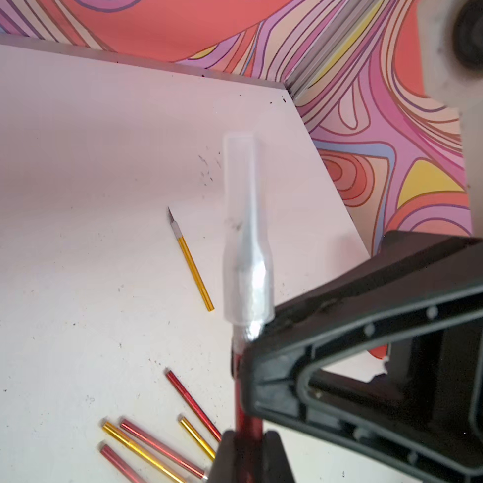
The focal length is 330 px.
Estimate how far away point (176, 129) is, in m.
0.48
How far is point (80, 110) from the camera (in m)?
0.41
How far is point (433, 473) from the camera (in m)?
0.09
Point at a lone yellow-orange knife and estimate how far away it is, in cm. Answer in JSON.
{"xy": [194, 269], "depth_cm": 40.8}
